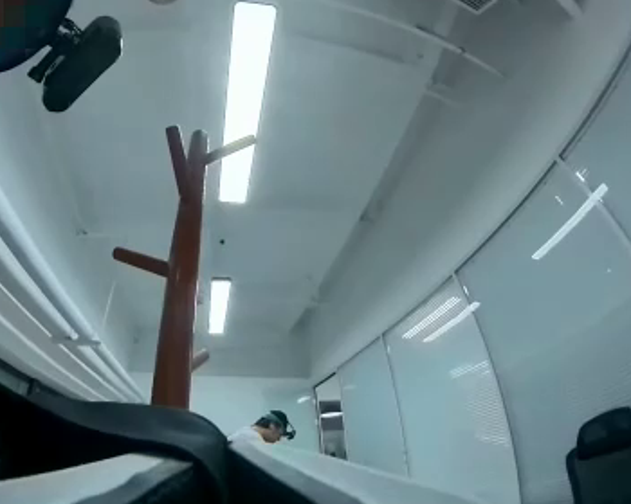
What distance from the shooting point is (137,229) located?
2.45m

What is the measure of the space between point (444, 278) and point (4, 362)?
390.3cm

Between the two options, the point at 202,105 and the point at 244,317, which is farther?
the point at 244,317

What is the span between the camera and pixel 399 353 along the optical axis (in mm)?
2736

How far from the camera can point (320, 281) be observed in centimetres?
395.7

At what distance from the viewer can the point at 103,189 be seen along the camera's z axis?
2.01 m

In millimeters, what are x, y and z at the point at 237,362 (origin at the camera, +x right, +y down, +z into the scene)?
(-1251, 1861, 4207)

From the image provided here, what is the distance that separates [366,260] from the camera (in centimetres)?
352.3

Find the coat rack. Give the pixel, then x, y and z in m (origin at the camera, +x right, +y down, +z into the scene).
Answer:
(173, 287), at (-0.136, 0.031, 0.239)

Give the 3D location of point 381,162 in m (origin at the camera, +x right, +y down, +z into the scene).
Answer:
(0.631, -0.833, 2.703)

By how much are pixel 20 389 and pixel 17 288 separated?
4.917 feet

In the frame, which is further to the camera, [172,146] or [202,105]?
[202,105]

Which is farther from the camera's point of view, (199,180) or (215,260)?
(215,260)

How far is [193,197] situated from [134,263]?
0.12 meters

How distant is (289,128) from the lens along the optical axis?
2256 mm

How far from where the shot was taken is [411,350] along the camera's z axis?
8.465 ft

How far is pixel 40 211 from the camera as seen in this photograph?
1.43 meters

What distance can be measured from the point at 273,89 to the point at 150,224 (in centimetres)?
171.3
